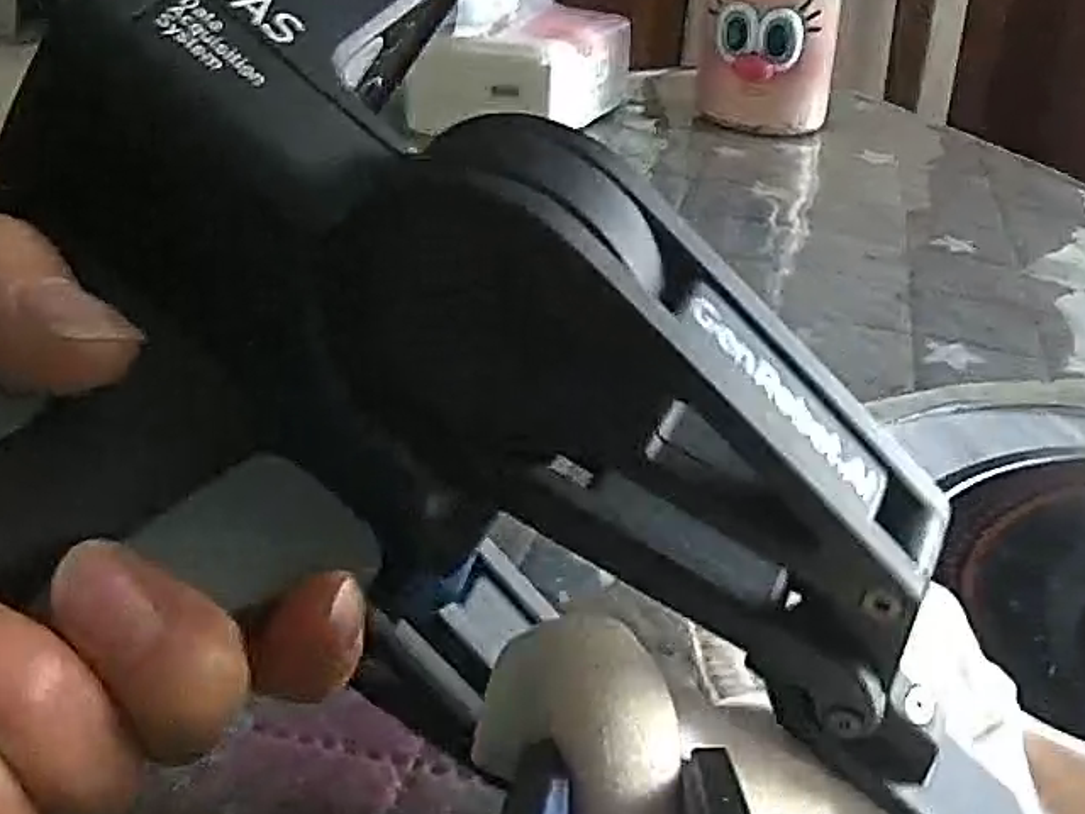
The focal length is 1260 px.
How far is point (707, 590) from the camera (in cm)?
16.9
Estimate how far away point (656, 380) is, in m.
0.149
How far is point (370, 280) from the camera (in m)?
0.153
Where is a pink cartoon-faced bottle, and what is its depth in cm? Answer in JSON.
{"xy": [767, 5], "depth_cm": 69.6}
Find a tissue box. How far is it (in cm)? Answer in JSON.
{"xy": [529, 65], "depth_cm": 62.6}
